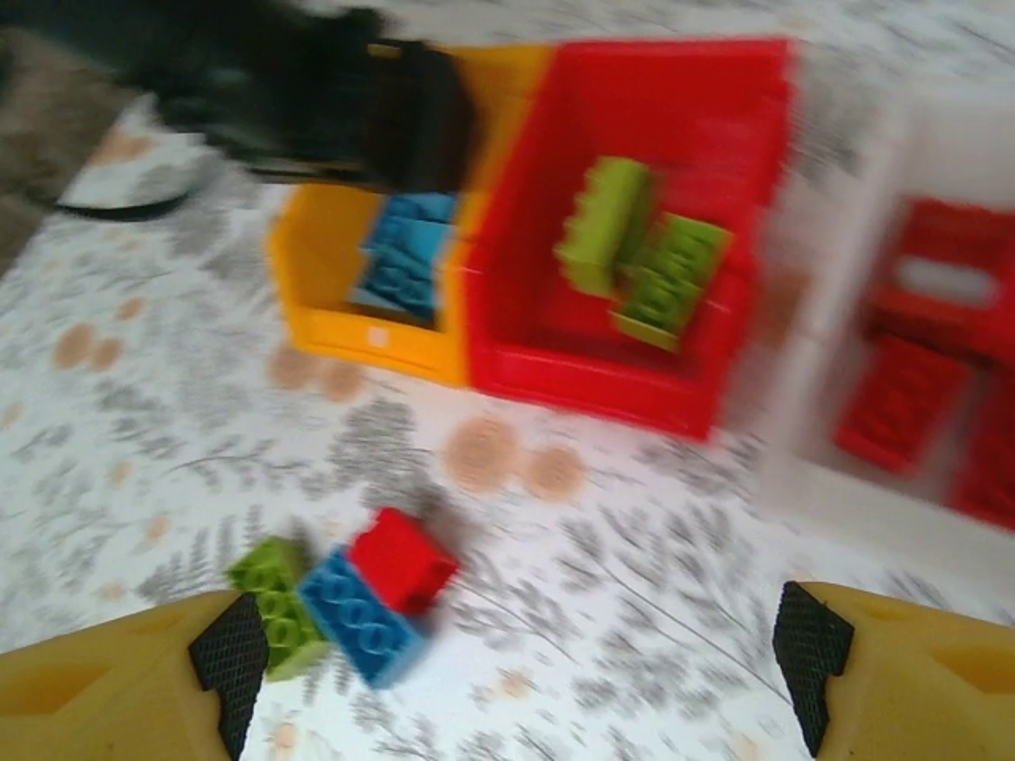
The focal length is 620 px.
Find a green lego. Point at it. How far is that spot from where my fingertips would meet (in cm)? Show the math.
Where the fingertips would meet: pixel (520, 615), depth ≈ 9.3 cm
Green lego: pixel (270, 571), depth ≈ 31.5 cm
Forward = object depth - fingertip depth = 31.5 - 9.3 = 22.2 cm
Right of the fingertips ≈ -12.5 cm
Down from the fingertips ≈ 6.2 cm
Distance = √(forward² + right² + down²) = √(22.2² + (-12.5)² + 6.2²) = 26.2 cm
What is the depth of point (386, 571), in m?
0.284
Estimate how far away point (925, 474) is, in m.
0.254
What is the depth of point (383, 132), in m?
0.237
